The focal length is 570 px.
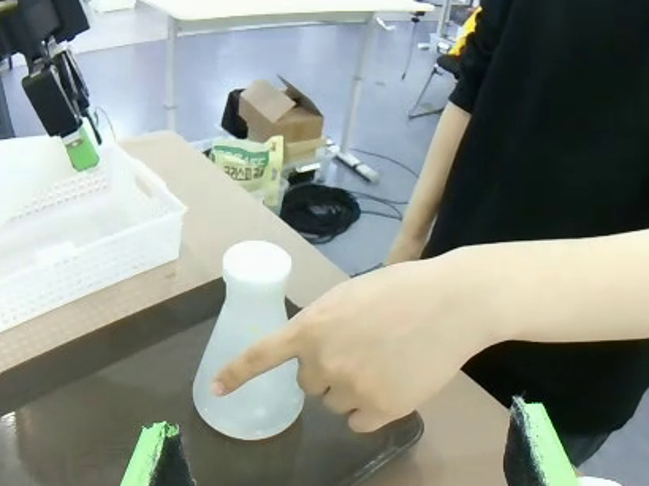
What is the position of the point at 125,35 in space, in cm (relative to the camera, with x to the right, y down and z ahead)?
(-164.4, -174.8, 437.5)

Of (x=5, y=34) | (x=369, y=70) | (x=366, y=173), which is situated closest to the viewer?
(x=5, y=34)

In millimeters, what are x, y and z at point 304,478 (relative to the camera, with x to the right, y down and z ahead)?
(-18, 204, 468)

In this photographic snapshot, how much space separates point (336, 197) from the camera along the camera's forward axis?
249.9 cm

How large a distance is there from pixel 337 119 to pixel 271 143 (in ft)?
4.19

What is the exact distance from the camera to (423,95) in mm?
3916

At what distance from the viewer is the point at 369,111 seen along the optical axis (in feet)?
11.60

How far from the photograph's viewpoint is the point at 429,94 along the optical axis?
12.947 ft

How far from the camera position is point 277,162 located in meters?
2.25

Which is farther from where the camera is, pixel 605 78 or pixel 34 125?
pixel 34 125

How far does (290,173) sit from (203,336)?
6.398 feet

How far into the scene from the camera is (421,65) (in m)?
4.46

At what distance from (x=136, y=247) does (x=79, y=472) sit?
0.27 m

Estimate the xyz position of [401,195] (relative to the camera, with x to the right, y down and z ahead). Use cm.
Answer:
(36.6, -23.0, 272.0)

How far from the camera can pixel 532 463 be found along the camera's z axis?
108 millimetres

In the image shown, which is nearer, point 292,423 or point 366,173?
point 292,423

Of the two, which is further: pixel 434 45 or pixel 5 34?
pixel 434 45

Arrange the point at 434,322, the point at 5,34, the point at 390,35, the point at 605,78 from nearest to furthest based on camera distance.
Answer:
the point at 434,322
the point at 5,34
the point at 605,78
the point at 390,35

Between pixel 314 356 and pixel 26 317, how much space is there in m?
0.41

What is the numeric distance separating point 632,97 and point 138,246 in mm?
531

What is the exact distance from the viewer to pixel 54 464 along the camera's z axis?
1.437 feet

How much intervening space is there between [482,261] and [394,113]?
11.062 feet

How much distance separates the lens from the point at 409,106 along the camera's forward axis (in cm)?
367.4
